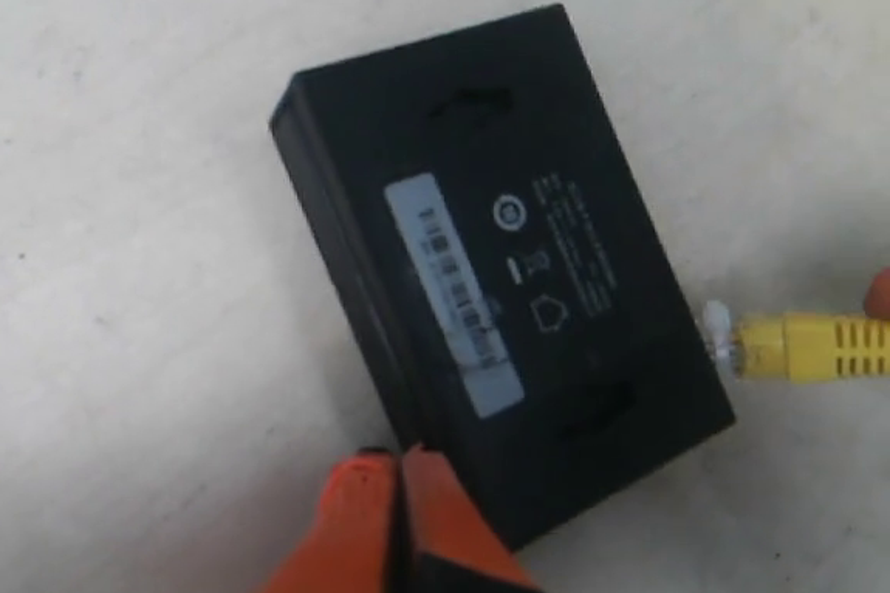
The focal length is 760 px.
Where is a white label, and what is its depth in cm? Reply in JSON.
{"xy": [437, 253], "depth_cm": 11.9}
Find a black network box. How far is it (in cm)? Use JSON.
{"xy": [503, 276], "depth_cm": 12.2}
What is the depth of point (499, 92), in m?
0.127
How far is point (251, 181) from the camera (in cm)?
13.7
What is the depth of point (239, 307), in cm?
13.3
